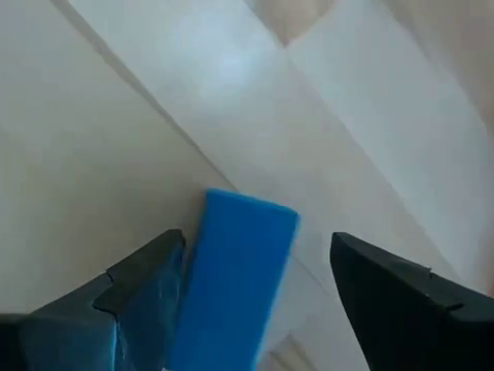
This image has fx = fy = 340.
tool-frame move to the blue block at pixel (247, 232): left 0.4 cm, then up 0.5 cm, then back 0.0 cm
